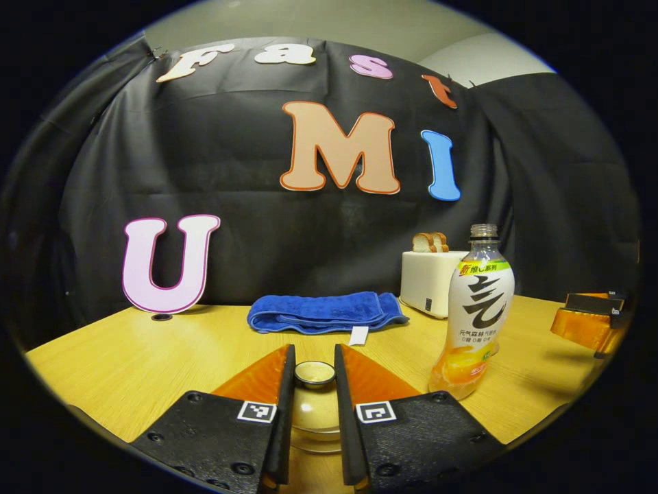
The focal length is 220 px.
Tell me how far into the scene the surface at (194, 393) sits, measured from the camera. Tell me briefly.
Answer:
About 6.1cm.
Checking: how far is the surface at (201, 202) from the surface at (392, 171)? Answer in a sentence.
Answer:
It's about 52.2cm.
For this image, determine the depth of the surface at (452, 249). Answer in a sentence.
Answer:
The depth is 62.2cm.
